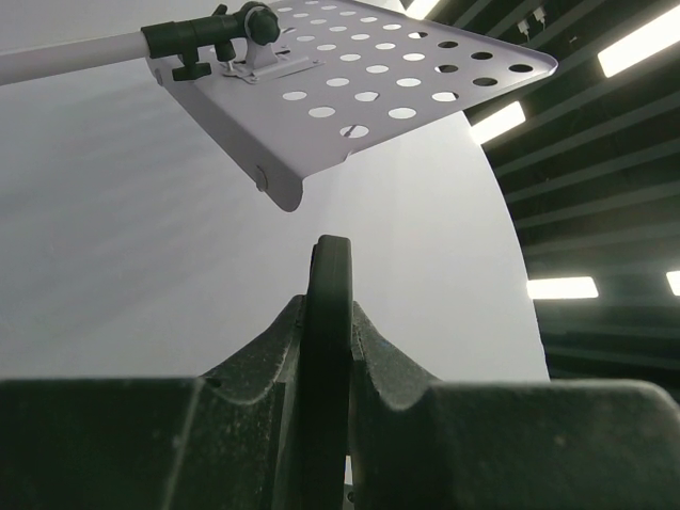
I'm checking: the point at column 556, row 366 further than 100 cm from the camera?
Yep.
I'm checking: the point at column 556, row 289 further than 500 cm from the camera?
Nope.
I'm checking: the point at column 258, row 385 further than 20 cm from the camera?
Nope.
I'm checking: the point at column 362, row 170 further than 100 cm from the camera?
Nope.
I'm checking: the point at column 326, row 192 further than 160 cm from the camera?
Nope.
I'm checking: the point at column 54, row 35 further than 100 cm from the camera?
Nope.
